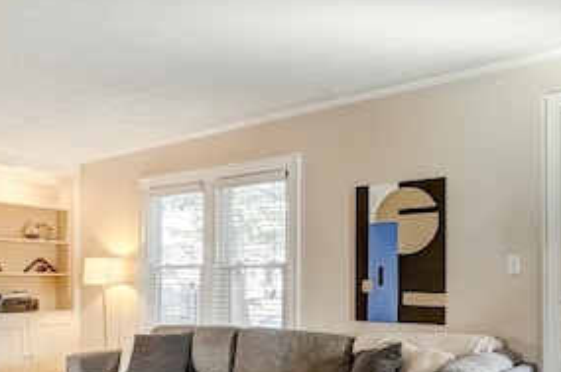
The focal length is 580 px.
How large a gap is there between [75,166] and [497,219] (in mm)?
4294

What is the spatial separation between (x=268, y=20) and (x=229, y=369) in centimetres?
237

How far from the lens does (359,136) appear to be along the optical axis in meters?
4.17

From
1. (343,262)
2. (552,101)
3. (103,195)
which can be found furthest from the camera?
(103,195)

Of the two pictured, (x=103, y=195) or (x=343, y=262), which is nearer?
(x=343, y=262)

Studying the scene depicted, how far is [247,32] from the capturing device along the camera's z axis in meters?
3.11

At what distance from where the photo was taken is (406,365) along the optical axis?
126 inches

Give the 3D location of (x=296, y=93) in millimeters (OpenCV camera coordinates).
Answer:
(88, -606, 4132)

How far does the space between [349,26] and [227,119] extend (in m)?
1.82

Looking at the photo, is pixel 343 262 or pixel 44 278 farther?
pixel 44 278

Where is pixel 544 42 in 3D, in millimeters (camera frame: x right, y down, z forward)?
(1367, -727, 3352)

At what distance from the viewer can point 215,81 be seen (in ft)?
12.5

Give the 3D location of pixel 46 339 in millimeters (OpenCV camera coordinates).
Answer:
(-2387, 1557, 5599)

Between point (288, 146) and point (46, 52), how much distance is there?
191cm

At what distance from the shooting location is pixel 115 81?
374 centimetres

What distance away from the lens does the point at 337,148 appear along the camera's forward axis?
168 inches

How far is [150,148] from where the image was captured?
216 inches

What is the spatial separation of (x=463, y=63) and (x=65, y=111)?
108 inches

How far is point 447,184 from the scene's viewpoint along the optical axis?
373 centimetres

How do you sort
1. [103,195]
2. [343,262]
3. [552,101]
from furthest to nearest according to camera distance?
[103,195] → [343,262] → [552,101]

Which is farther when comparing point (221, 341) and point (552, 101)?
point (221, 341)

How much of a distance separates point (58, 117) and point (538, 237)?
3.44 metres

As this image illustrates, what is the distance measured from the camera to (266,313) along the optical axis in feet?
14.6
